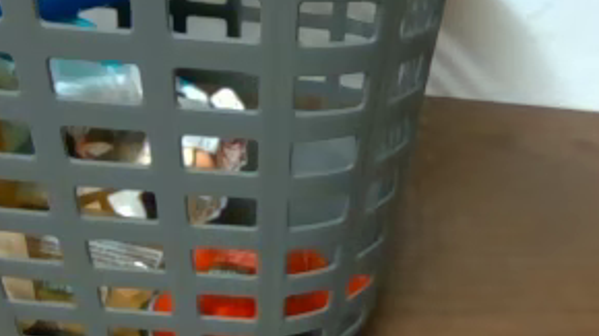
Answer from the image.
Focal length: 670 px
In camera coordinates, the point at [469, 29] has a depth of 22.5 in.
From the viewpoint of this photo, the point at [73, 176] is 8.9 in away.
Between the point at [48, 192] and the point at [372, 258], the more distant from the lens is the point at [372, 258].
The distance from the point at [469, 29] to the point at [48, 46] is 17.3 in.
